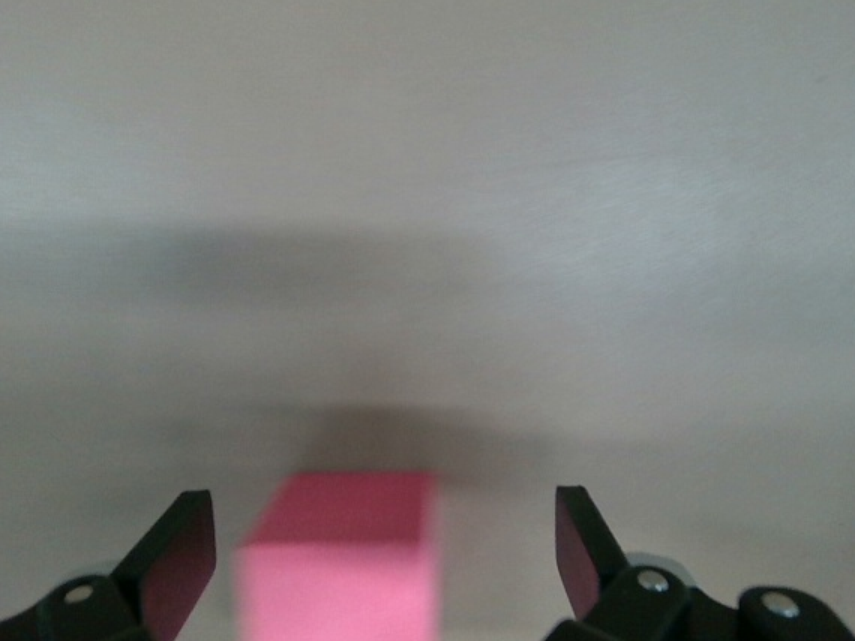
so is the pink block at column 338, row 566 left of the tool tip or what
Yes
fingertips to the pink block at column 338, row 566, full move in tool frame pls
Left by 1.6 cm / down by 2.9 cm / forward by 1.4 cm
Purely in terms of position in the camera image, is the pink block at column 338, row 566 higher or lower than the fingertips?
Lower
